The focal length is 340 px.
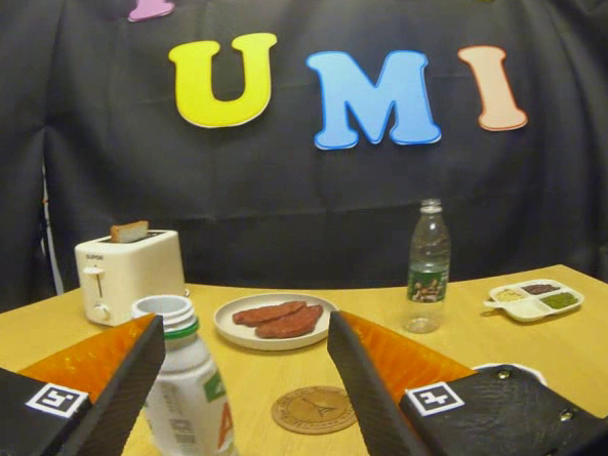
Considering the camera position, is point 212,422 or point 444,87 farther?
point 444,87

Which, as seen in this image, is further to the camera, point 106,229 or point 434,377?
point 106,229

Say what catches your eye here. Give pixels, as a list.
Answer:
- small white divided dish (532,301)

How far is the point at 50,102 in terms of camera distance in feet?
2.323

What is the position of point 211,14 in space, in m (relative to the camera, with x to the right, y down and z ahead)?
(-0.234, -0.667, 0.719)

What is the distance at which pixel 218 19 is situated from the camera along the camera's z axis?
2.367ft

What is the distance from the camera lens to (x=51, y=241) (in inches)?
30.34

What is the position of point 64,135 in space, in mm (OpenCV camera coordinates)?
(-666, -280, 731)

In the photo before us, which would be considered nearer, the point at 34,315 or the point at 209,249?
the point at 34,315

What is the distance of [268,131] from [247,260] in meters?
0.357

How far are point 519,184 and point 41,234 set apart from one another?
51.08 inches

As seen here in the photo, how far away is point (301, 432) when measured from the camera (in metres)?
0.247

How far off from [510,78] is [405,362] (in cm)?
93.3

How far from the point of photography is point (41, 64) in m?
0.648

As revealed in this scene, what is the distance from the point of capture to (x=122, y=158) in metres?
0.748

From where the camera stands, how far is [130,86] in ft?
2.440

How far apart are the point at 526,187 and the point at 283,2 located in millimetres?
855

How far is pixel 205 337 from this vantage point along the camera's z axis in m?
0.442
